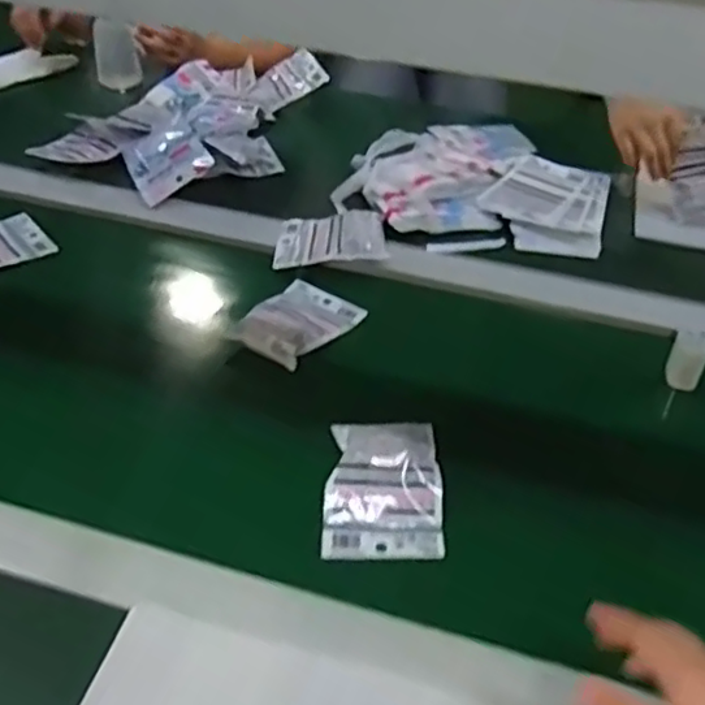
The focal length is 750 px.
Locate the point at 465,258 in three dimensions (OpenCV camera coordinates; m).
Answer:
(0.135, -0.113, 0.890)

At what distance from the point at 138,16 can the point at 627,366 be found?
34.96 inches

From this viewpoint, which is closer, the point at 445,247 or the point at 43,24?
the point at 445,247

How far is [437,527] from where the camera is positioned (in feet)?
2.040

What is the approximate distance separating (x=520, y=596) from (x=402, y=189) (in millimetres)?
519

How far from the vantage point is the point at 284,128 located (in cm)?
139.2

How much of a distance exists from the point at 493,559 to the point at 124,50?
96.4cm

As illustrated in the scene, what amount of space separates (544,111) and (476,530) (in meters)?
1.003

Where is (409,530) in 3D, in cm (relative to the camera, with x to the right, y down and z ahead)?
(4.7, 14.5, 62.1)

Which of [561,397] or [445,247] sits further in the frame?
[445,247]

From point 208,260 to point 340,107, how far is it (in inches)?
26.23

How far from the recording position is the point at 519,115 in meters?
1.432

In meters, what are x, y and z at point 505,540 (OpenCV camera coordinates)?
(0.125, 0.153, 0.613)

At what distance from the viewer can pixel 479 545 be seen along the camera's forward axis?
0.617 m

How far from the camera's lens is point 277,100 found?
111.7cm

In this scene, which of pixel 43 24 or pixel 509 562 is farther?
pixel 43 24

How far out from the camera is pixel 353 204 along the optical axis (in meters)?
0.946

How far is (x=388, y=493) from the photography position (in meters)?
0.634

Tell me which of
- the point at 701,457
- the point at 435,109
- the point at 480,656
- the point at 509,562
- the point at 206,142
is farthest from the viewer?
the point at 435,109

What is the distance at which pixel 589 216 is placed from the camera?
0.912 meters

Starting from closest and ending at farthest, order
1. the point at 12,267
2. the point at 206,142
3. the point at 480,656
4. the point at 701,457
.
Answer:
the point at 480,656, the point at 701,457, the point at 12,267, the point at 206,142

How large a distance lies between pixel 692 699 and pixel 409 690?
0.185 m

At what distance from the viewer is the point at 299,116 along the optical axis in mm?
1394
